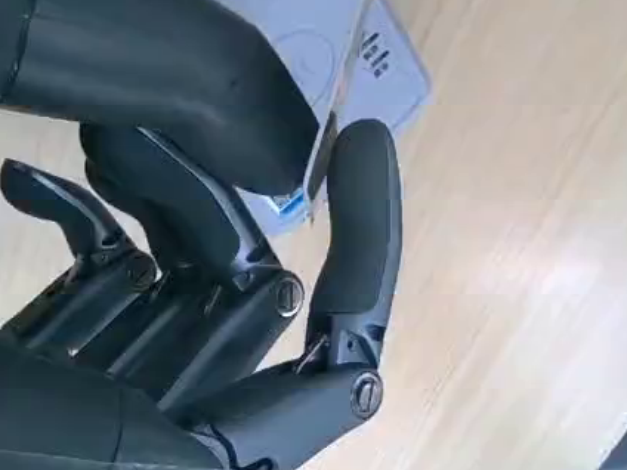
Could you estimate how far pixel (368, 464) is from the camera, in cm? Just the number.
39.4
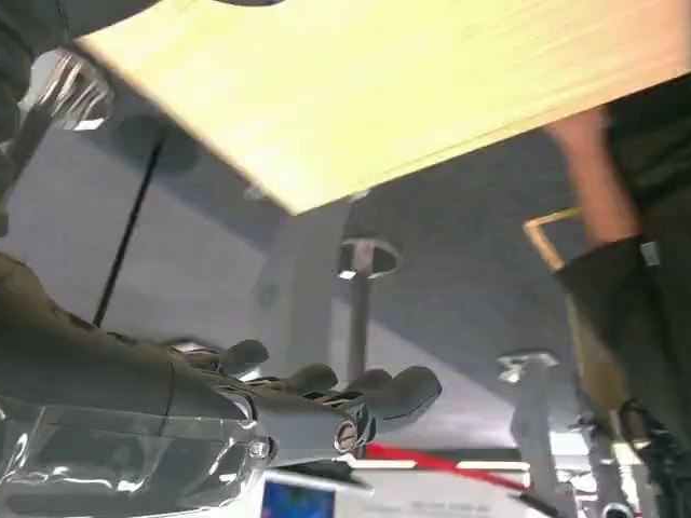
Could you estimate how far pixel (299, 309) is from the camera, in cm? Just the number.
141.4
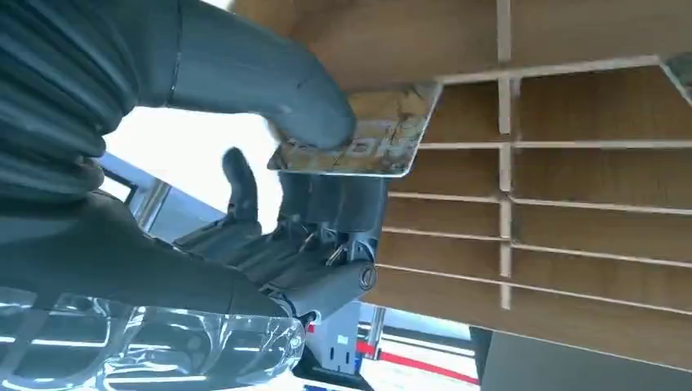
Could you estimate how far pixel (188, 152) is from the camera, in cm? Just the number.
42.9
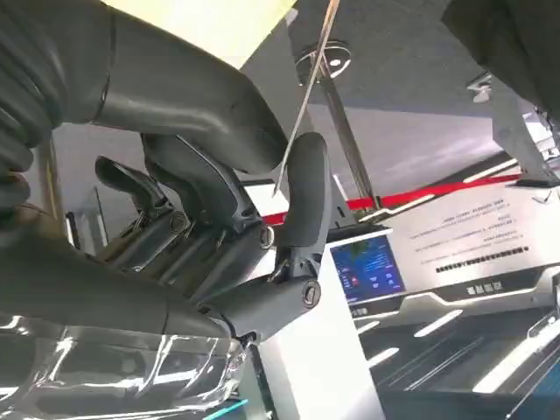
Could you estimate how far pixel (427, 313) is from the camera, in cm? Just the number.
659.2
